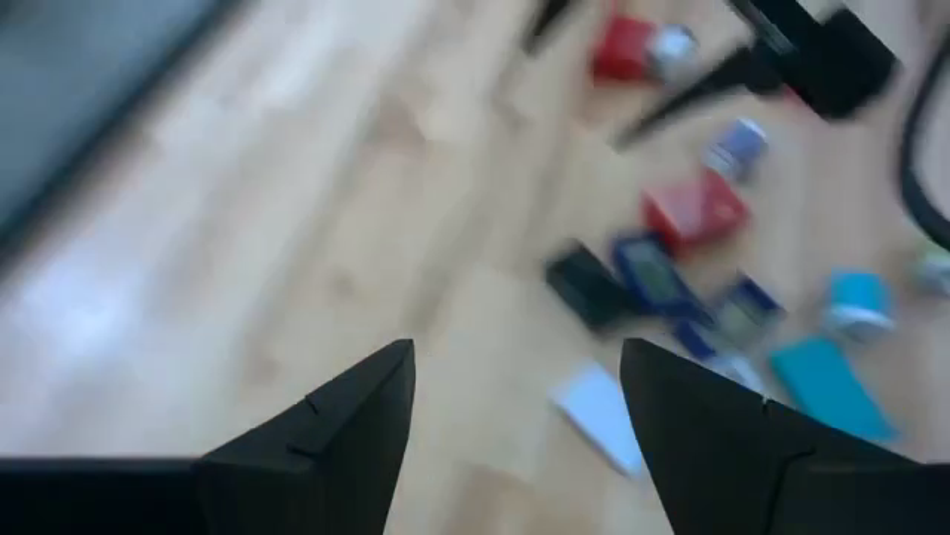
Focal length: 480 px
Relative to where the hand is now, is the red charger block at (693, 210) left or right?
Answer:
Right
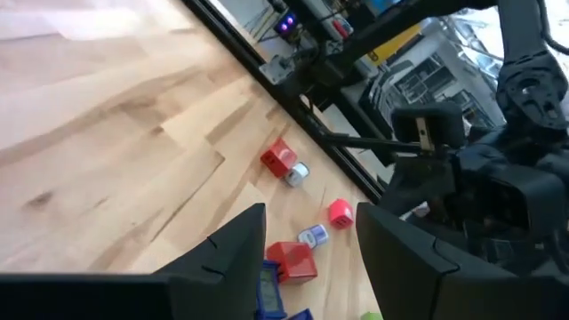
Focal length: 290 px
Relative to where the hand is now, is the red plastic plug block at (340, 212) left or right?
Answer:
Right
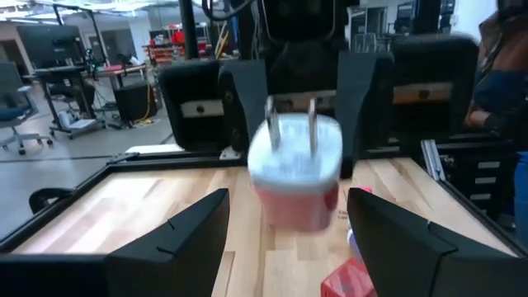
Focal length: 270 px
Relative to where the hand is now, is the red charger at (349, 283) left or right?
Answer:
Right
